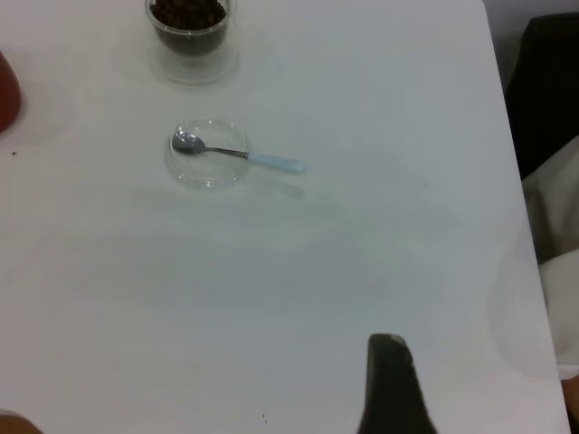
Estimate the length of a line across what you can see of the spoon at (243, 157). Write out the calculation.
Actual span ≈ 13.5 cm
Edges: (172, 139), (301, 172)
Apparent span = sqrt((301 - 172)^2 + (172 - 139)^2) = 133 px
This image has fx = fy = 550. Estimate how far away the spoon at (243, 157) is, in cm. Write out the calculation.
Distance = focal length * actual span / apparent span = 550 * 13.5 / 133 = 55.8 cm
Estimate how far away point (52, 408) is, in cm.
42.9
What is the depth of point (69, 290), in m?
0.478
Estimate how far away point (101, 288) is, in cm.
48.1
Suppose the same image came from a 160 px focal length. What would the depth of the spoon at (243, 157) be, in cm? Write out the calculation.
Distance = focal length * actual span / apparent span = 160 * 13.5 / 133 = 16.2 cm
